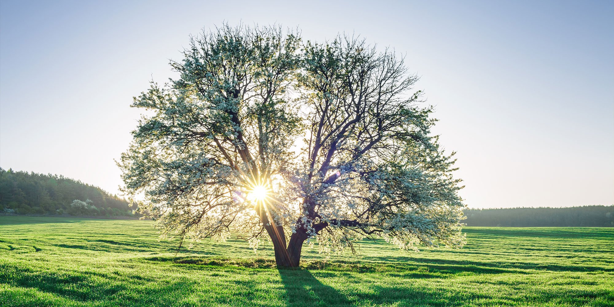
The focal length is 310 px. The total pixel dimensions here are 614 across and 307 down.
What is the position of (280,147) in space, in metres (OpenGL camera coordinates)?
(-1.61, 0.38, -18.62)

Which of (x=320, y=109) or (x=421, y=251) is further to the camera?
(x=421, y=251)

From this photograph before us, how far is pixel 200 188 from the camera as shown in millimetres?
18438

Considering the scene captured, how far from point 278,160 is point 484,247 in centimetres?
4173

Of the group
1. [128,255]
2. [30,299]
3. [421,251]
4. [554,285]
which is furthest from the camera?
[421,251]

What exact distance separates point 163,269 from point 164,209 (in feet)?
11.3

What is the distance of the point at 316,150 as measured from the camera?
2041 centimetres

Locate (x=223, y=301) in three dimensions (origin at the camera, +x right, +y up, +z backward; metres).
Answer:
(-2.99, -5.26, -11.09)

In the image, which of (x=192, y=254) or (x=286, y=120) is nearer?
(x=286, y=120)

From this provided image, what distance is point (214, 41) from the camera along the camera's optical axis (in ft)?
65.8

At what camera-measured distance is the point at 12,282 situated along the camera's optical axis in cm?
1196

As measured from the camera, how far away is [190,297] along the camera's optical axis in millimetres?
11148

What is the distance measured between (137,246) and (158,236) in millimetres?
16619

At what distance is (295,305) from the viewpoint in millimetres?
10961

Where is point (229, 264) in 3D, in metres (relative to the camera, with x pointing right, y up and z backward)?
(-5.49, -7.87, -22.11)

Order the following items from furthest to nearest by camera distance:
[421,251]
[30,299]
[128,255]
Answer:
[421,251], [128,255], [30,299]

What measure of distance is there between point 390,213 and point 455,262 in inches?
669

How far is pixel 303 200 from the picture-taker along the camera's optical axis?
17.9 metres

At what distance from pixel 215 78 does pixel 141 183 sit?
24.4 ft

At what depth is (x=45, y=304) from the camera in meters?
9.66

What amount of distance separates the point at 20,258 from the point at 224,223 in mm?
12902

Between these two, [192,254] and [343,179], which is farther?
[192,254]

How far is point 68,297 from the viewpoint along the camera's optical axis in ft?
34.4
